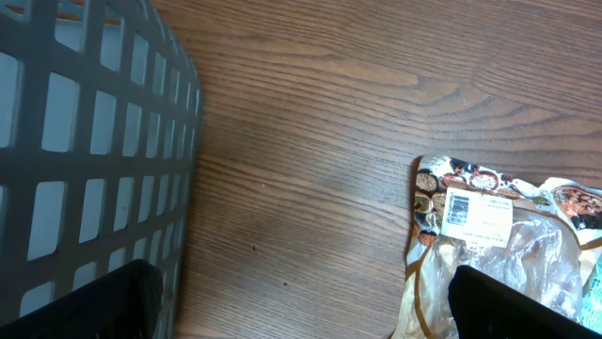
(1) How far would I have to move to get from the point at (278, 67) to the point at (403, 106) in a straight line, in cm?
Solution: 12.5 centimeters
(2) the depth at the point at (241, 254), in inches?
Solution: 11.7 inches, roughly.
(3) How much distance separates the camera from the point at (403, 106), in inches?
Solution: 11.3 inches from the camera.
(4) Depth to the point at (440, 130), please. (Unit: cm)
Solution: 28.6 centimeters or so.
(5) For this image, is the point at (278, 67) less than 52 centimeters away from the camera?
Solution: yes
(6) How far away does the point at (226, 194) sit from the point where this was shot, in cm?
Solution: Roughly 29.7 centimeters.
